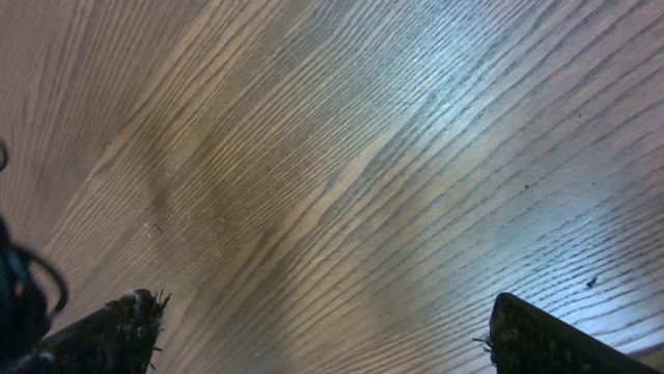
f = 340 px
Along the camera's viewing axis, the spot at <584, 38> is 16.6 centimetres out.
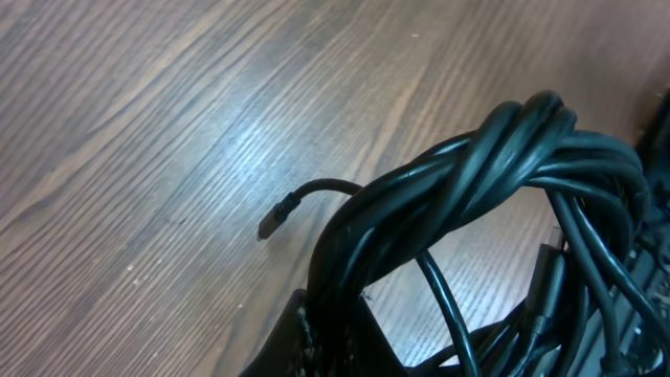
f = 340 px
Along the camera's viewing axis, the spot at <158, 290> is 23.6 centimetres out.
